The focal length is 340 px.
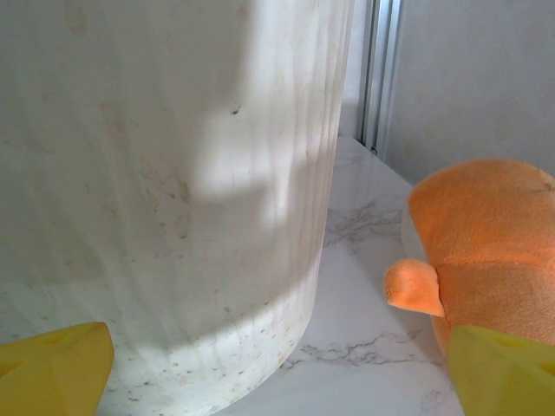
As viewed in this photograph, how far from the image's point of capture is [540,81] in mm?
287

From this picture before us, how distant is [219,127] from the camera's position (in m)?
0.093

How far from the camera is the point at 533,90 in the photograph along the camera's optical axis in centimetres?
29.4

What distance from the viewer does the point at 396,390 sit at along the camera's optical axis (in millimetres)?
193

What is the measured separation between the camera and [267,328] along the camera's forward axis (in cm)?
16.5

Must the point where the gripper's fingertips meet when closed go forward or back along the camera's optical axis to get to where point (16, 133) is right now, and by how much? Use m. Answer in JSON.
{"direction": "back", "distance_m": 0.017}

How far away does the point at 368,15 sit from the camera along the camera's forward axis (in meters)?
0.457

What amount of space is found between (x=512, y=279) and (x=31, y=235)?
20.3 cm

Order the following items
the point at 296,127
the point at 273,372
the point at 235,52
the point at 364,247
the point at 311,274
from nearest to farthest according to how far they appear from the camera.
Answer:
1. the point at 235,52
2. the point at 296,127
3. the point at 311,274
4. the point at 273,372
5. the point at 364,247

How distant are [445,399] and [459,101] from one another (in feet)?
1.035

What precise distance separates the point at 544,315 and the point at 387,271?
7.3cm

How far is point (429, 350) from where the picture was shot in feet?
0.700

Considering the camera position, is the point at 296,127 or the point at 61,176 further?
the point at 296,127

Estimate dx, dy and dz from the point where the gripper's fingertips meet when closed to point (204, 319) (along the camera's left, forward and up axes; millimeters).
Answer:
(29, 41, -7)

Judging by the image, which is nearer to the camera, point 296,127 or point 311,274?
point 296,127

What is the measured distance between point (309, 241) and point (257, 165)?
5.9cm

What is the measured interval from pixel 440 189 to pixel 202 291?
0.174 metres

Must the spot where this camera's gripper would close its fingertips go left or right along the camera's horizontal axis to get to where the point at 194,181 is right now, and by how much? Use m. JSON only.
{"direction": "left", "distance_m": 0.024}

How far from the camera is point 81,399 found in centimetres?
8.1

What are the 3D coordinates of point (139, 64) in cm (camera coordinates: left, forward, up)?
(3.1, 7.5, 3.3)

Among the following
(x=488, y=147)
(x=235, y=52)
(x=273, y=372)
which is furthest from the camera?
(x=488, y=147)

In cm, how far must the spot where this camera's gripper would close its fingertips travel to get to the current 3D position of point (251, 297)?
5.1

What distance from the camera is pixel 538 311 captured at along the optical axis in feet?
0.526

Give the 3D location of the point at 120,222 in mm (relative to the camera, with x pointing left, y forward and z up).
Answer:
(44, 97, -3)

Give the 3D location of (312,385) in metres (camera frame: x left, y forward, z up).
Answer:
(-0.021, 0.197, -0.101)

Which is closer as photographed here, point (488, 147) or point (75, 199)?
point (75, 199)

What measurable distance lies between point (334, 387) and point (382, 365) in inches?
1.34
